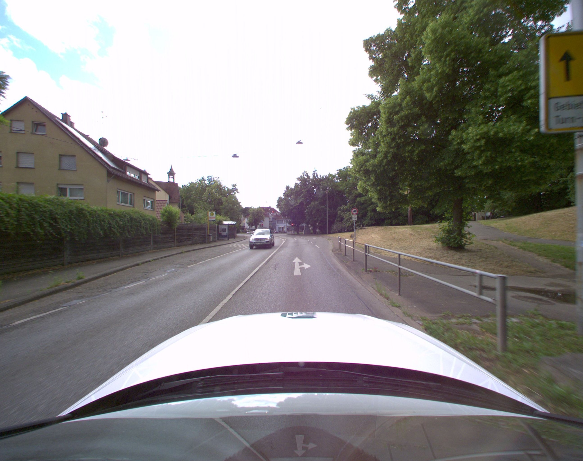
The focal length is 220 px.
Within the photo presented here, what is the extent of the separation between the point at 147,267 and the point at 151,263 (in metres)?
1.16

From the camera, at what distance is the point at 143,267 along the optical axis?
9.01 meters

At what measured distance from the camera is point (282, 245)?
900 inches

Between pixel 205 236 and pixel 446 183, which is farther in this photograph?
pixel 205 236

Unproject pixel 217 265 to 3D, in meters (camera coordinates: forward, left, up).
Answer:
(9.87, 3.52, -1.63)

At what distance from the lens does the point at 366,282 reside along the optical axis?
241 inches

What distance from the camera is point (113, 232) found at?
10.7 m

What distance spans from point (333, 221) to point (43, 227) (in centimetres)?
5024

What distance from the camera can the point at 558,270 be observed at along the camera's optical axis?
738 centimetres

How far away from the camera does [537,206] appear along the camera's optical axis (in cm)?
2454

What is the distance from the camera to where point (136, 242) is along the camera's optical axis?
13.0 metres

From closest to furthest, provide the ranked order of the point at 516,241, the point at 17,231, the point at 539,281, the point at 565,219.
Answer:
the point at 539,281
the point at 17,231
the point at 516,241
the point at 565,219

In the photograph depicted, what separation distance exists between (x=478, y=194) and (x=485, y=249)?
2637 mm

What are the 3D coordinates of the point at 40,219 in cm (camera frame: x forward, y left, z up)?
(739, 865, 34)

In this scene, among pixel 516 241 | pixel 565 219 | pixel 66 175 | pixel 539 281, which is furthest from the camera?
pixel 66 175

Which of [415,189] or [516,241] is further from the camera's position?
[516,241]

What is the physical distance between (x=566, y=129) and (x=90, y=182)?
89.8 ft

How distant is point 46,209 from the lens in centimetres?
746

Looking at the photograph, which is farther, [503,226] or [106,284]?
[503,226]

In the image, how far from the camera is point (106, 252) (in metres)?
10.6

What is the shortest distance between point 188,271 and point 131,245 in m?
6.67

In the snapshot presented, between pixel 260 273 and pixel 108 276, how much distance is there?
197 inches

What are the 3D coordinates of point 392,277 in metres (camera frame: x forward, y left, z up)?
(6.63, -2.93, -1.44)
